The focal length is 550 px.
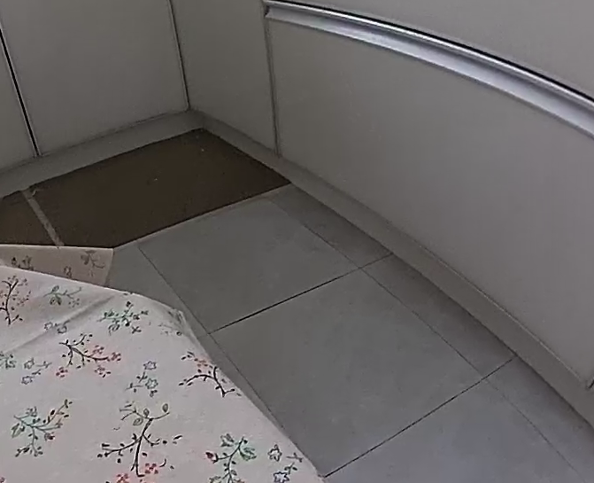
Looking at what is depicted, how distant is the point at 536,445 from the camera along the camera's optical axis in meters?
0.652

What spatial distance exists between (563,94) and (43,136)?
3.538ft

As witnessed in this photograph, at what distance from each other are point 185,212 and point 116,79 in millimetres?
402

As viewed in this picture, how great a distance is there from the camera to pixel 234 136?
51.54 inches

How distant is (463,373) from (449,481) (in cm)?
18.4

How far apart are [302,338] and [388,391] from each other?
156 millimetres

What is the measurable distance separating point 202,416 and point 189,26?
105.6 centimetres

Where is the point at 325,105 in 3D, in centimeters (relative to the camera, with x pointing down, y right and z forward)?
(-23.2, 5.8, 92.6)

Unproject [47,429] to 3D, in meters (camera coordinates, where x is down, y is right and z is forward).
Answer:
(0.133, -0.177, 0.345)

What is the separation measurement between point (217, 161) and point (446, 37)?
74.0cm

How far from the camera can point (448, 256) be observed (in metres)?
0.806

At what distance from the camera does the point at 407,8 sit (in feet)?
2.245

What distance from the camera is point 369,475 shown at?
61.3 cm

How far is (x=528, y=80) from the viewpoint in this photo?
0.577m

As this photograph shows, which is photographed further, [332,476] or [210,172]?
[210,172]

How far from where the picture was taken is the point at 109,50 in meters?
1.173

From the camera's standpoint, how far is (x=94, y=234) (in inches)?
41.01

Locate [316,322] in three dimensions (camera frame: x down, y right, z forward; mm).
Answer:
(121, 30, 834)

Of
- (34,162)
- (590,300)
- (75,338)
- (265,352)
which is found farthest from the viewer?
(34,162)

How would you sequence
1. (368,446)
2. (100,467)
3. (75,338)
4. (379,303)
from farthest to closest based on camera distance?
(379,303) → (368,446) → (75,338) → (100,467)

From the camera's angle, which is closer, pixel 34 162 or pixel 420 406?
pixel 420 406

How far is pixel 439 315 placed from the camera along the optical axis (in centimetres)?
85.5

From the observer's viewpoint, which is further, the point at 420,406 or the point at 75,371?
the point at 420,406
